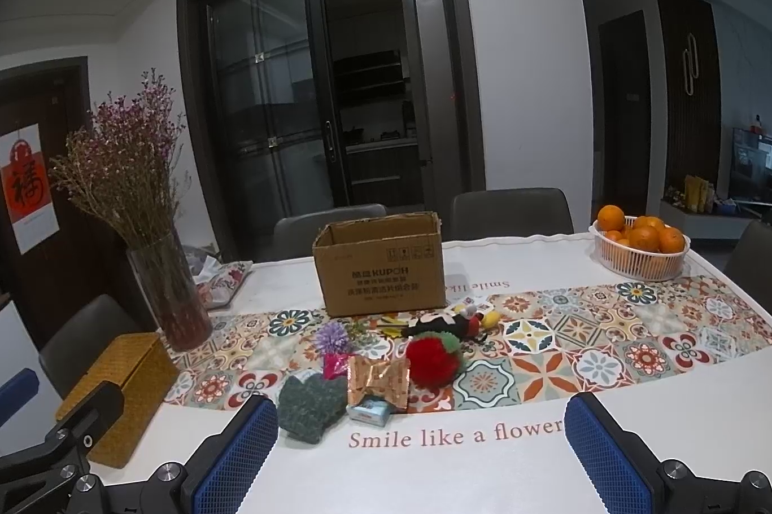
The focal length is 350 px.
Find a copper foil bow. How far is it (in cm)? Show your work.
Location: (379, 378)
Opposite edges: (347, 382), (408, 385)
Size in the image = √((408 - 347)² + (385 - 382)²) = 61 px
Actual size ≈ 8.1 cm
Depth = focal length × actual size / size in the image = 350 × 8.1 / 61 = 46.5 cm
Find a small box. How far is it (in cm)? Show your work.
Location: (367, 412)
Opposite edges: (355, 405), (390, 416)
Size in the image = √((390 - 355)² + (416 - 405)²) = 37 px
Actual size ≈ 4.8 cm
Depth = focal length × actual size / size in the image = 350 × 4.8 / 37 = 45.4 cm
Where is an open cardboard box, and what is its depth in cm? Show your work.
Location: (380, 264)
Opposite edges: (316, 272), (442, 258)
Size in the image = √((442 - 316)² + (272 - 258)²) = 127 px
Actual size ≈ 23.0 cm
Depth = focal length × actual size / size in the image = 350 × 23.0 / 127 = 63.4 cm
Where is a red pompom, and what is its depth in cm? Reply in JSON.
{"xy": [434, 354], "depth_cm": 47.3}
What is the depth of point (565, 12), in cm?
116.5
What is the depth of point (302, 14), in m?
1.282
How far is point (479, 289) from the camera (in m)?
0.712
